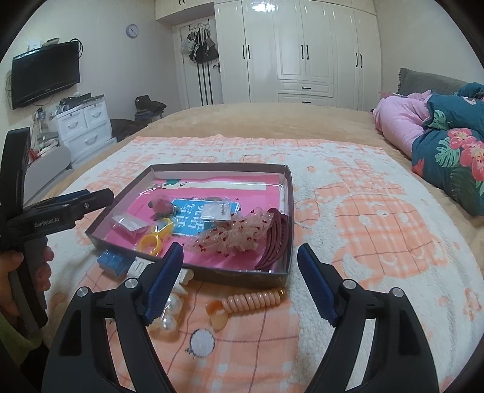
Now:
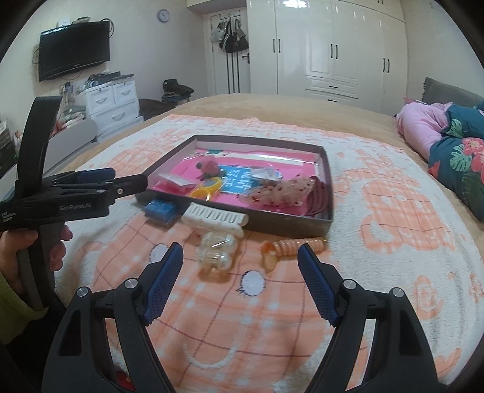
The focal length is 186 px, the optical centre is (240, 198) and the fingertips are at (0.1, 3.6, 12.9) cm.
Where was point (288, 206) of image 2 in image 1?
[240, 252]
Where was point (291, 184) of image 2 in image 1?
[244, 225]
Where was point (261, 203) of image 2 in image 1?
[209, 252]
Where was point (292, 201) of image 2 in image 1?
[243, 247]
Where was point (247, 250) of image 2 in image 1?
[196, 306]
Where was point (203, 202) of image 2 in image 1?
[147, 257]
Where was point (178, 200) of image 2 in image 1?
[126, 252]
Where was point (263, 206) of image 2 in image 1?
[211, 255]
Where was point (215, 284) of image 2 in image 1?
[165, 344]
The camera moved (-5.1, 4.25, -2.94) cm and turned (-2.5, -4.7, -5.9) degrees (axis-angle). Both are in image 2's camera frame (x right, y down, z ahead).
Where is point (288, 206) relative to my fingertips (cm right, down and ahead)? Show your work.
Same point in image 1: (240, 252)
Lens distortion: small
Without the rotation = (240, 252) rotated by (2.5, 4.7, 5.9) degrees = (250, 244)
Parallax in x = 250 − 288 = -38 px
Pixels from centre = 250 − 240 = 10 px
Depth = (focal length × move right − pixels from centre × move ahead) ÷ parallax = (186 × (-5.1) − 10 × (-2.94)) ÷ (-38) = (-948.6 − (-29.4)) ÷ (-38) = -919.2 ÷ (-38) = 24.2 cm
Right of the camera ≈ 6.5 cm
Down from the camera ≈ 1.0 cm
From the fingertips = (right, down, depth) − fingertips = (6.5, 1.0, 24.2) − (0.1, 3.6, 12.9) = (6.4, -2.6, 11.3) cm
If I closed now, would that point be between the fingertips? no
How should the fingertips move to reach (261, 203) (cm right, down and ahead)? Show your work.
Same point in image 1: (209, 252)
Lens distortion: small
Without the rotation = (209, 252) rotated by (2.5, 4.7, 5.9) degrees = (220, 240)
Parallax in x = 220 − 261 = -41 px
Pixels from centre = 220 − 240 = -20 px
Depth = (focal length × move right − pixels from centre × move ahead) ÷ parallax = (186 × (-5.1) − (-20) × (-2.94)) ÷ (-41) = (-948.6 − 58.8) ÷ (-41) = -1007.4 ÷ (-41) = 24.6 cm
Right of the camera = (x − centre x) × depth ÷ focal length = (261 − 240) × 24.6 ÷ 186 = 2.8 cm
Down from the camera = (y − centre y) × depth ÷ focal length = (203 − 198) × 24.6 ÷ 186 = 0.7 cm
From the fingertips = (right, down, depth) − fingertips = (2.8, 0.7, 24.6) − (0.1, 3.6, 12.9) = (2.7, -2.9, 11.7) cm
If I closed now, would that point be between the fingertips? no
